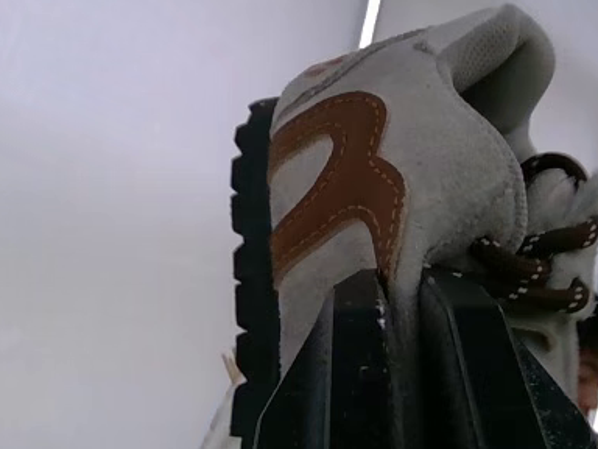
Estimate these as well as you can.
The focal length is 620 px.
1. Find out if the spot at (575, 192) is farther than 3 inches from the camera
yes
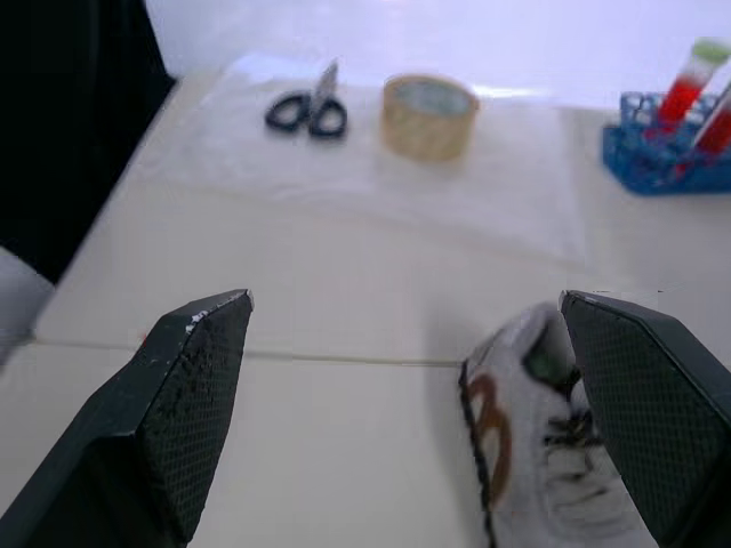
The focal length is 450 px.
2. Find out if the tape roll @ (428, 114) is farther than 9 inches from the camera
yes
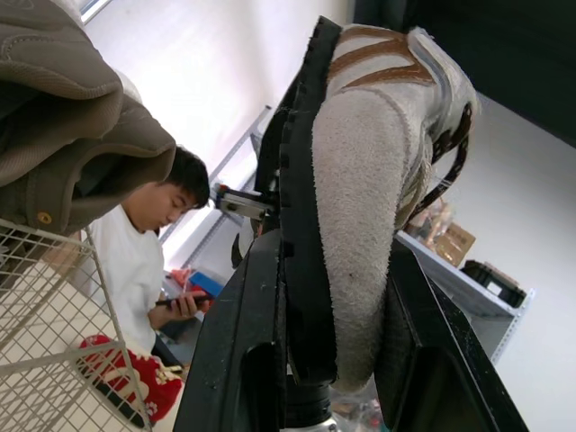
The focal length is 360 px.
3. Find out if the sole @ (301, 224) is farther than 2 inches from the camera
yes
